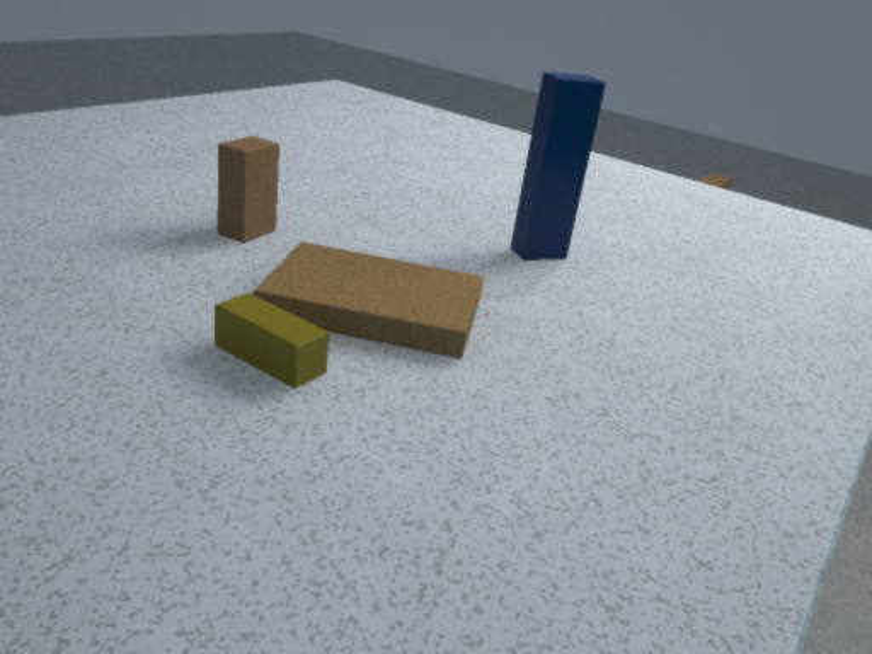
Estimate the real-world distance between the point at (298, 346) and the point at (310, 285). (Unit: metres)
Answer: 0.086m
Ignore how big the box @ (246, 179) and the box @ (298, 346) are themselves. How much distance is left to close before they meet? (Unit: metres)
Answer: 0.127m
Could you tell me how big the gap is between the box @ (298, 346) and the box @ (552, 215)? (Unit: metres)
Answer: 0.225m
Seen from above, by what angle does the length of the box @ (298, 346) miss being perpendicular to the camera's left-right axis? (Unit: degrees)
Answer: 59 degrees
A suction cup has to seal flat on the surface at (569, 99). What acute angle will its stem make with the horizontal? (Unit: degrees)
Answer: 0 degrees
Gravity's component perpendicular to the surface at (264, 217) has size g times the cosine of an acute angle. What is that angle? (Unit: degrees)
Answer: 90 degrees
